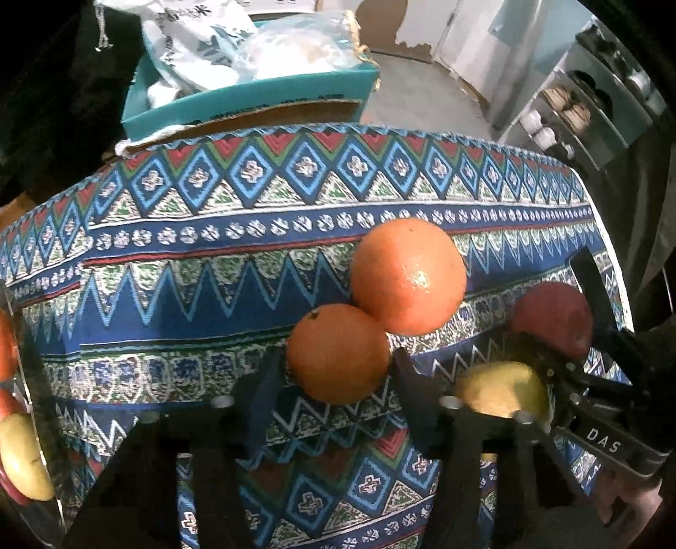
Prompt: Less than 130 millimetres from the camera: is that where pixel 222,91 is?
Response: No

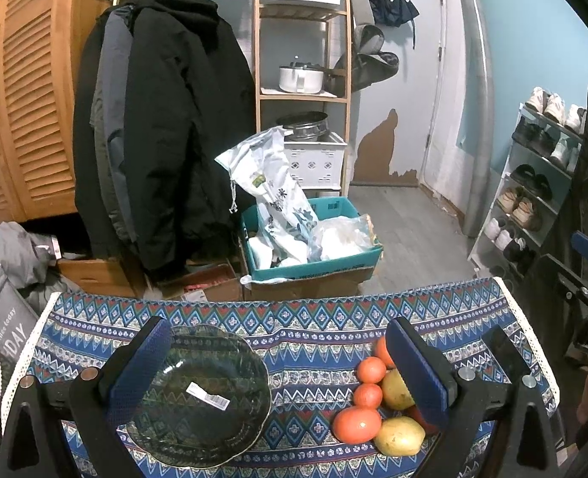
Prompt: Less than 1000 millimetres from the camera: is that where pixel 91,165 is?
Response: Yes

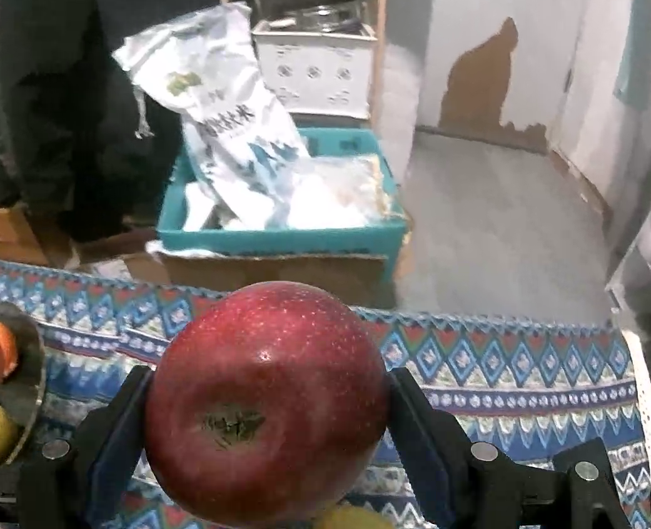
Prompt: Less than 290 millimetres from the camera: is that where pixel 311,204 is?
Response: No

